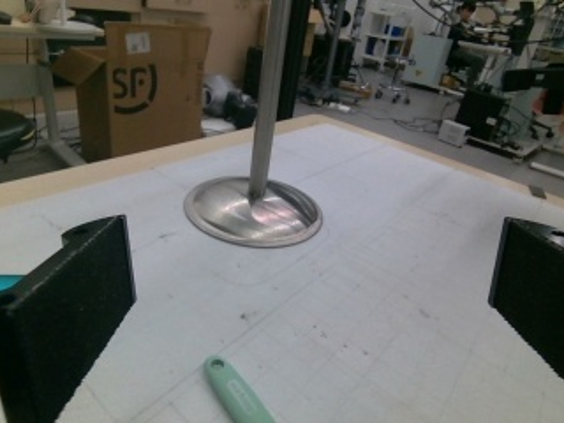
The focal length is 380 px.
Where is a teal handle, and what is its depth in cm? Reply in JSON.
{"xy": [240, 400], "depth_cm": 22.0}
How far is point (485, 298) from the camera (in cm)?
34.0
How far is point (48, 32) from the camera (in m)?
1.284
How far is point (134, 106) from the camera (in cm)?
171.3
